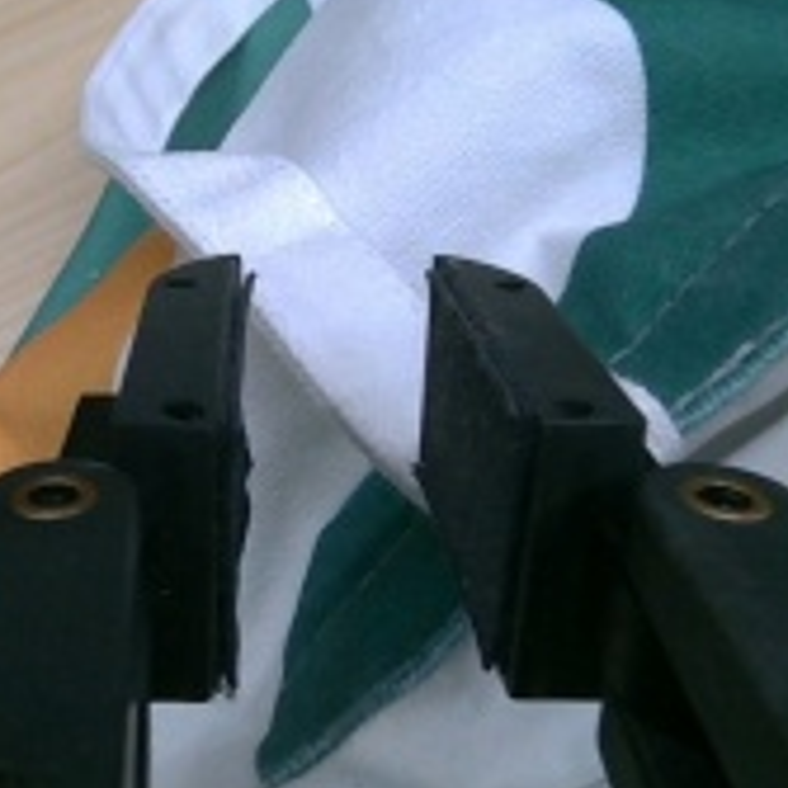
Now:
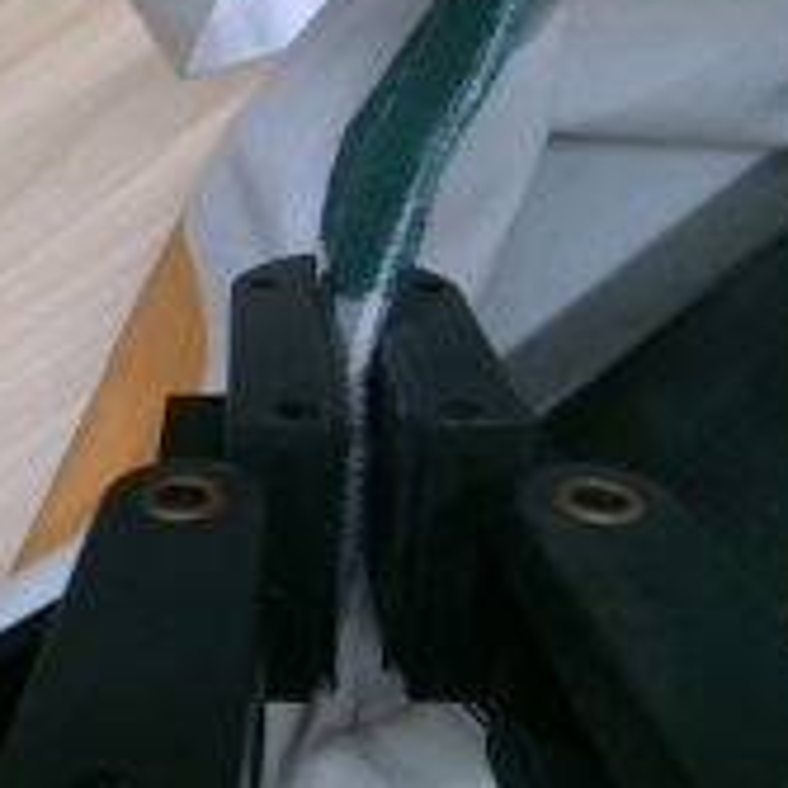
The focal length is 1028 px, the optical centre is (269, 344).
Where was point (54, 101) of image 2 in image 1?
out of view
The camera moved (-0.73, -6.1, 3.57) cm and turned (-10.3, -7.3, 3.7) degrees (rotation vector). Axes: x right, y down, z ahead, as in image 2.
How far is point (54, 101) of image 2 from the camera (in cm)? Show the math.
Same point in image 1: out of view, so can't triangulate
Estimated depth ≈ 27.0 cm
